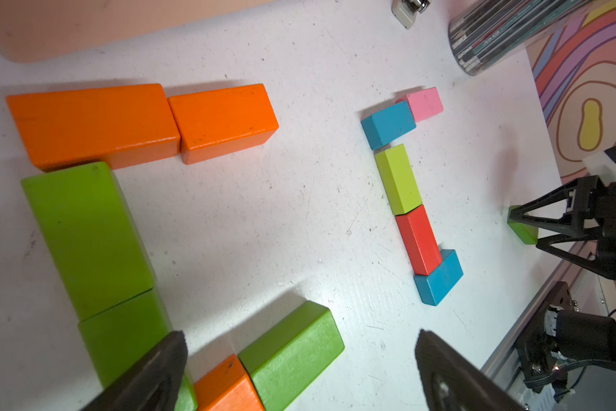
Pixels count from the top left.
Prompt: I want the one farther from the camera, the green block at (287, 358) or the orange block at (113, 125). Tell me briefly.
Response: The green block is the more distant one.

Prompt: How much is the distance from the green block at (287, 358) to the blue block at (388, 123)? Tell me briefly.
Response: 20.2 centimeters or so.

